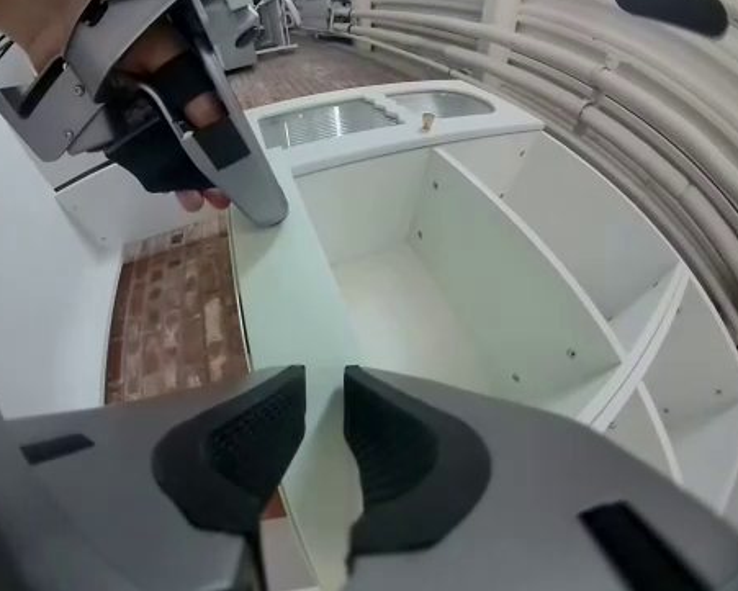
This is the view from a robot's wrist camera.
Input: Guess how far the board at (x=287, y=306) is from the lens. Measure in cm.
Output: The board at (x=287, y=306) sits about 12.8 cm away.
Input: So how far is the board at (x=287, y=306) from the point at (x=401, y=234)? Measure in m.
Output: approx 0.445 m
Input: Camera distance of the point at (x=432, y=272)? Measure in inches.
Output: 20.0 in or so.
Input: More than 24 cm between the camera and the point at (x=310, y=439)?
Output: no
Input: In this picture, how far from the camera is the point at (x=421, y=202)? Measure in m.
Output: About 0.448 m from the camera.
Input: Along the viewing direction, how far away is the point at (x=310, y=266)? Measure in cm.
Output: Close to 13.8 cm.
